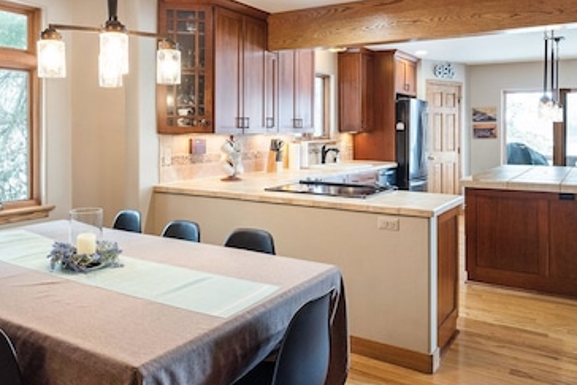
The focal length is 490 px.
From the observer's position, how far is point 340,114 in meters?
6.12

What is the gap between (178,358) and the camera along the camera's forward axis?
132 centimetres

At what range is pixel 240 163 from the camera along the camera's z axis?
4.37 metres

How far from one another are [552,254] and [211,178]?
2.93 metres

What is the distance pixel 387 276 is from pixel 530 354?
1.01 meters

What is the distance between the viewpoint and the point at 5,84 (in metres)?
3.34

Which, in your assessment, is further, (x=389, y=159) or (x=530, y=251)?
(x=389, y=159)

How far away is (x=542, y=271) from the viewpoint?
163 inches

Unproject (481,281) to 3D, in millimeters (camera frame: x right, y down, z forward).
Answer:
(1696, 758, 4427)

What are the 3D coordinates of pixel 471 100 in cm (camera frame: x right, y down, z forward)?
(302, -154, 794)

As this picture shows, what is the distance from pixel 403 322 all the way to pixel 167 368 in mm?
1991

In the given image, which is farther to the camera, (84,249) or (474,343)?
(474,343)

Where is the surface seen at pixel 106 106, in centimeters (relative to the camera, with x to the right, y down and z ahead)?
(-139, -67, 368)

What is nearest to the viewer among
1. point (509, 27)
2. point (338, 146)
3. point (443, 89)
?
point (509, 27)

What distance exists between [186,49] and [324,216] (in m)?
1.78

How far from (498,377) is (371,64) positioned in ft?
13.8

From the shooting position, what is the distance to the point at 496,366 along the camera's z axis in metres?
2.97

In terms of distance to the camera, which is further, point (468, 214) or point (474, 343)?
point (468, 214)

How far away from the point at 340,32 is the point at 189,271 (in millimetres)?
2681

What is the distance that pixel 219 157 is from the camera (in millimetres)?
4441

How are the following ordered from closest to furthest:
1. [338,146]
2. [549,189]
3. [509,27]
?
[509,27]
[549,189]
[338,146]

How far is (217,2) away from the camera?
378cm

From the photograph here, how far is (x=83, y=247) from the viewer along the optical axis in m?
2.04
